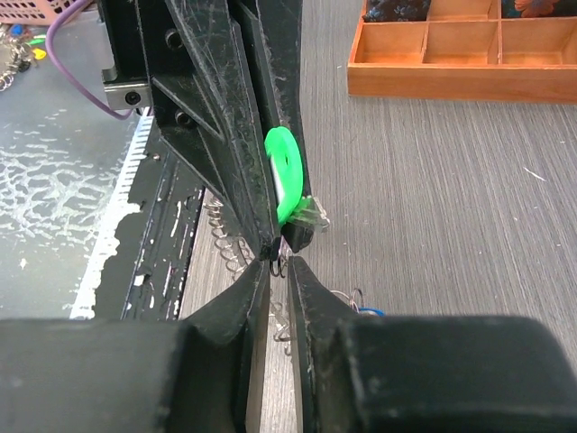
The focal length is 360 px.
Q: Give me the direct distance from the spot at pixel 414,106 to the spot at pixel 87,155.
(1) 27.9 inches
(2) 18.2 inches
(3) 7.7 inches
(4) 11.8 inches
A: 2
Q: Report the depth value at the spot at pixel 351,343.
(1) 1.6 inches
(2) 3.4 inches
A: 1
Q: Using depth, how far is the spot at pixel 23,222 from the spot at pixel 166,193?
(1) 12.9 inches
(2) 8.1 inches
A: 2
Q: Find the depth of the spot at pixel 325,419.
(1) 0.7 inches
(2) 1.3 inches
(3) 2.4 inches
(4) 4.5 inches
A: 3
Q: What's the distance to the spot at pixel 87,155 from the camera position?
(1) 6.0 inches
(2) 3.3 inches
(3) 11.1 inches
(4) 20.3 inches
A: 4
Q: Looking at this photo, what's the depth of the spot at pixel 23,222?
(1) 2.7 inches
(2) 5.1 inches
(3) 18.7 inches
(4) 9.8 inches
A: 3
